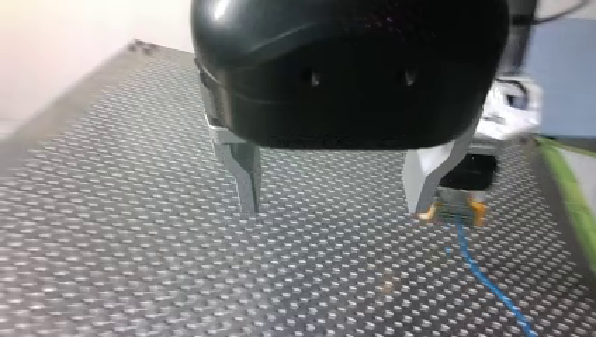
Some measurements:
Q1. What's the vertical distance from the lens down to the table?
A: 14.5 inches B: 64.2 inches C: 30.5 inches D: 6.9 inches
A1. A

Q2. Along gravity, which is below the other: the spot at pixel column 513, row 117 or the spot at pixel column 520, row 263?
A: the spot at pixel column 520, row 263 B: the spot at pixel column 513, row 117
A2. A

